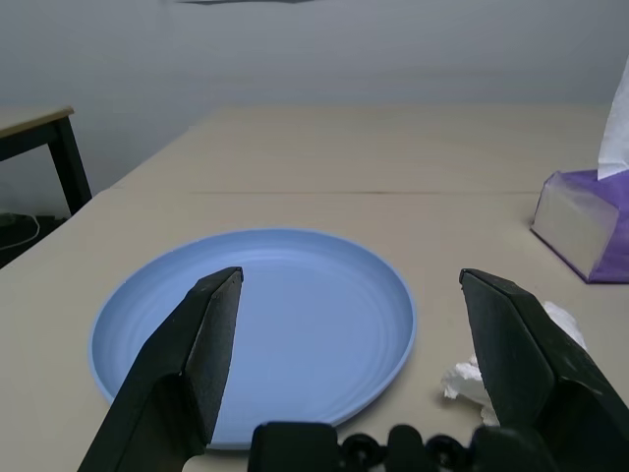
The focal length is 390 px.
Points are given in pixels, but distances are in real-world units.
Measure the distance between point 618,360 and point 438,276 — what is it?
0.393 ft

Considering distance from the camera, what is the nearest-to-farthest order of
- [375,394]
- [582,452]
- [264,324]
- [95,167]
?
[582,452], [375,394], [264,324], [95,167]

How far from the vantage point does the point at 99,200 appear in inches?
17.87

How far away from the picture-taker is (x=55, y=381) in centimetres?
21.3

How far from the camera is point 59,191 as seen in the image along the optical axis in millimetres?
1567

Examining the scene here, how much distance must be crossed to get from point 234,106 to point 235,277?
982 millimetres

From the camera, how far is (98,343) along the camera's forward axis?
0.21m

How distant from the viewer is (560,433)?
7.3cm

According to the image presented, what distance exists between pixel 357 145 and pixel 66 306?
1.615ft

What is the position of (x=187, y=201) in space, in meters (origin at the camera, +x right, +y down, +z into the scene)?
(-0.147, -0.044, 0.444)

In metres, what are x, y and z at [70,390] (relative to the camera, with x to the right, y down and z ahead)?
(-0.134, 0.083, 0.208)

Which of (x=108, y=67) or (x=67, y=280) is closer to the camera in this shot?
(x=67, y=280)

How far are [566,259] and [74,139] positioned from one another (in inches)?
45.64

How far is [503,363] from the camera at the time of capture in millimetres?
90

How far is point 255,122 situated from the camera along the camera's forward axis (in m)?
0.82

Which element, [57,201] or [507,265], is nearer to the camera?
[507,265]

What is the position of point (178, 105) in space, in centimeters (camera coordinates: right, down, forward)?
(-49.4, -48.5, 138.7)

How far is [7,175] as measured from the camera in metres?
1.54

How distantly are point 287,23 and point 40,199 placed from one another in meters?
1.23

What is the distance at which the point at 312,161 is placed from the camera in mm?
567

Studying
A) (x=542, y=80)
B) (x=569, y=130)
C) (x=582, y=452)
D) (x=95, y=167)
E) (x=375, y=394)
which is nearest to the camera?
(x=582, y=452)

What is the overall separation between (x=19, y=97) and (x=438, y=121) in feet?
4.89

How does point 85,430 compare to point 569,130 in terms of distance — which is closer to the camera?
point 85,430
